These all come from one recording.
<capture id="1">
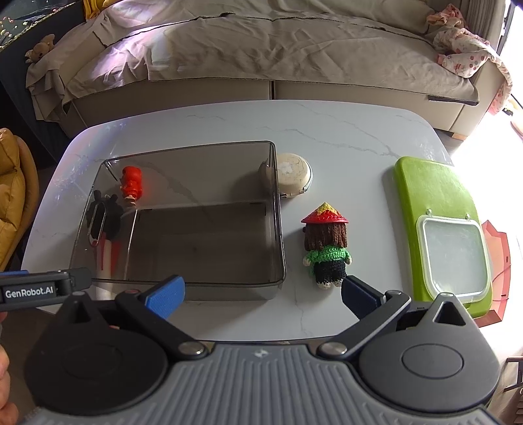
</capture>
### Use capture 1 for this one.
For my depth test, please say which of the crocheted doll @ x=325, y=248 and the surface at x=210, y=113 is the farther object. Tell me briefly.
That would be the surface at x=210, y=113.

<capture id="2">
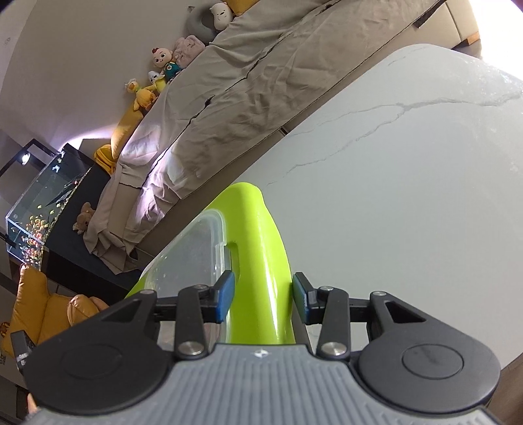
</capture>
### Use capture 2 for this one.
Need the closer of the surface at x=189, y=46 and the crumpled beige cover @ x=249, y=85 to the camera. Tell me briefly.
The crumpled beige cover @ x=249, y=85 is closer to the camera.

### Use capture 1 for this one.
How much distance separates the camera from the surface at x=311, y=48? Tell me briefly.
Around 80.2 cm.

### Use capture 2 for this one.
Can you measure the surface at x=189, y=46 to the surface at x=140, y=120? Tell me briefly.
My estimate is 61.6 cm.

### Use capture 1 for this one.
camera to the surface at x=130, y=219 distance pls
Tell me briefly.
Estimated at 46.2 cm.

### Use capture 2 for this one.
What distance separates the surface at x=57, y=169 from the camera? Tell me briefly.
Looks like 148.5 cm.

